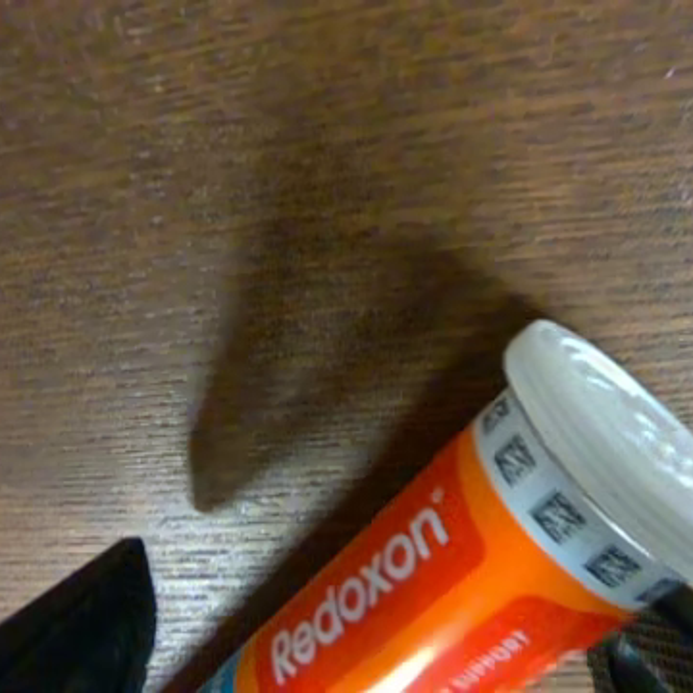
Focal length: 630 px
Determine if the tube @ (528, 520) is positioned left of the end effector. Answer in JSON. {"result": false}
